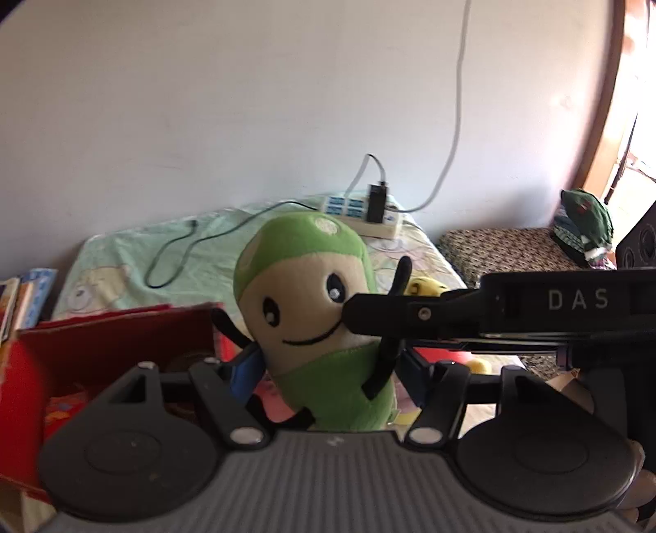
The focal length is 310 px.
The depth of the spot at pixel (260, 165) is 61.0 centimetres.
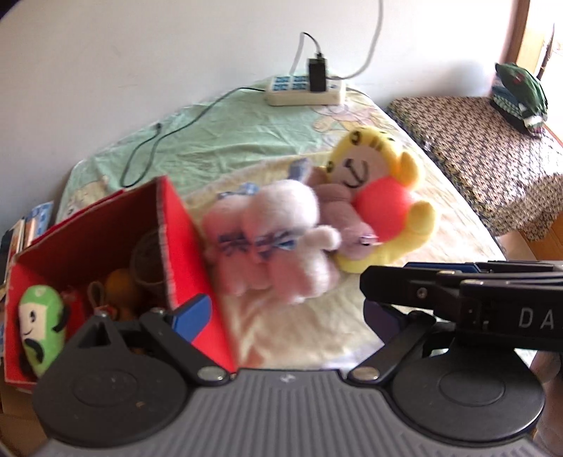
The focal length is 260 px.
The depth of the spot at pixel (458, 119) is 68.4 centimetres.
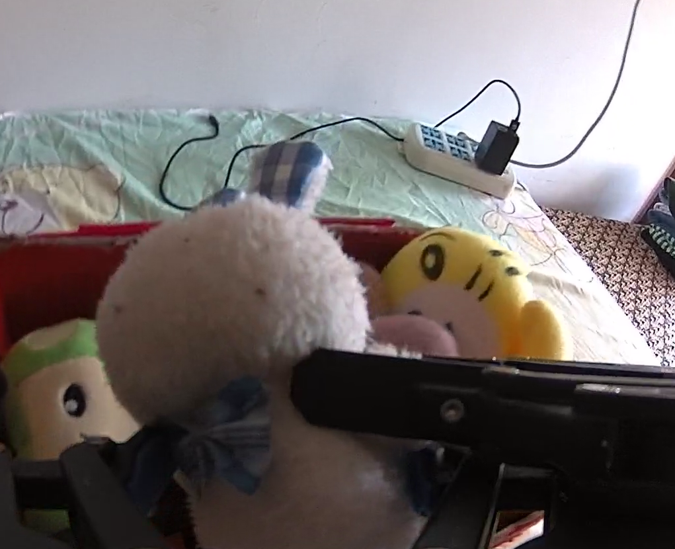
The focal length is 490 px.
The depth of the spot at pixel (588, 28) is 77.6 centimetres.
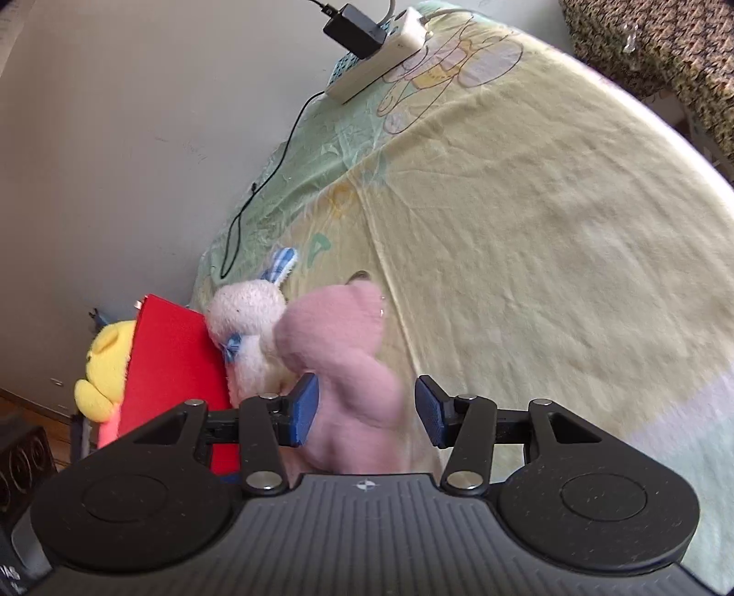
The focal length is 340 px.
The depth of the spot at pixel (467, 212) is 19.4 centimetres.
